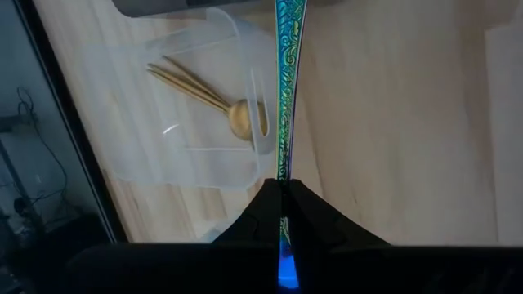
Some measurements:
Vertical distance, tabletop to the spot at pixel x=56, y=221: 2.9 centimeters
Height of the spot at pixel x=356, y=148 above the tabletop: 0.0 centimeters
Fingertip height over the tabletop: 14.9 centimeters
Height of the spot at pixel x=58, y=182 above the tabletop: 2.0 centimeters
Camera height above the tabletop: 24.1 centimeters
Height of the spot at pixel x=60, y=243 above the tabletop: 3.5 centimeters
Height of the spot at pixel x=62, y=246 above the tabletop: 3.5 centimeters
